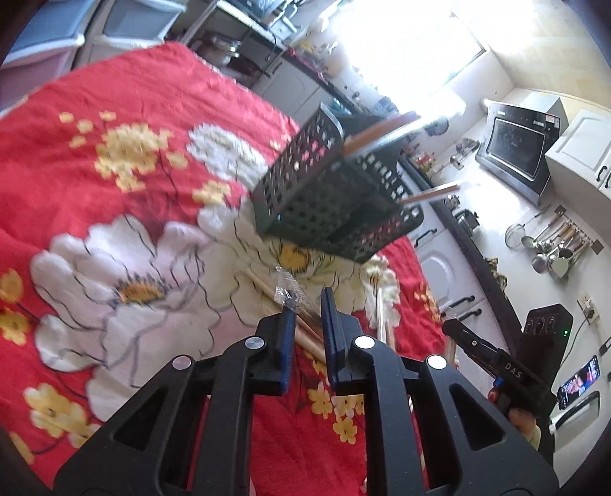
the spot at pixel <465, 278> distance from lens: 64.2 centimetres.
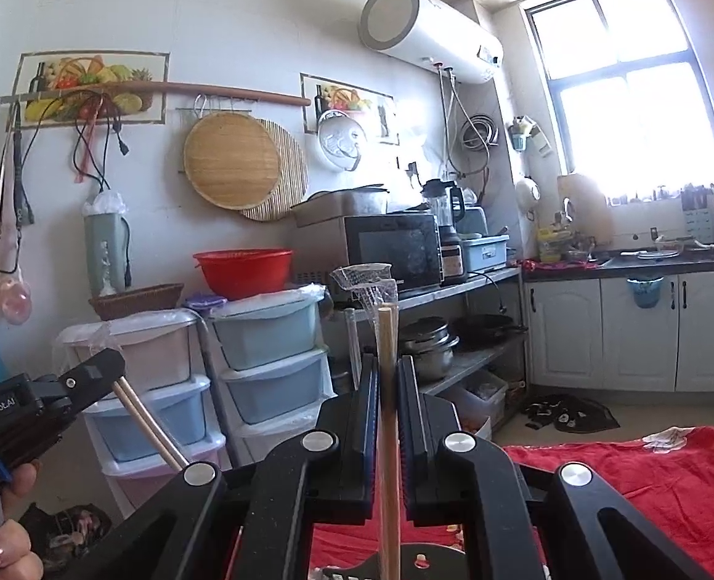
the spot at pixel <466, 265> distance from lens: 161.1 centimetres.
